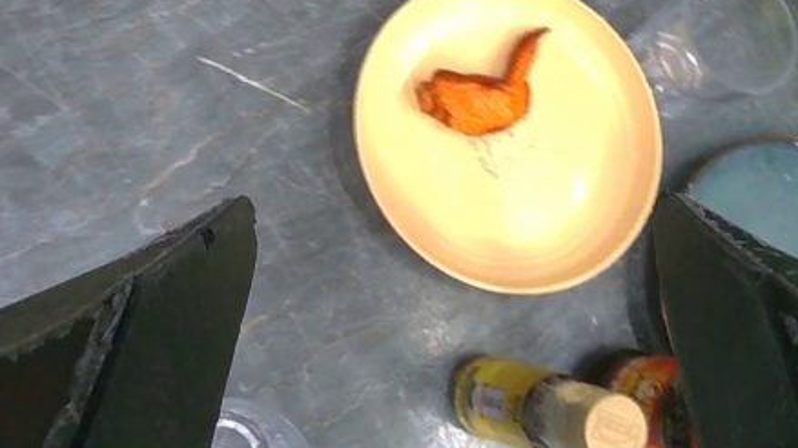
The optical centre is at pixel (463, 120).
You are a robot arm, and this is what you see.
how far away is the bottle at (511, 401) from the gripper's fingertips in x, y and z? use cm and camera axes x right, y down, z forward, measuring from the fingertips.
(2.5, 11.1, 18.0)
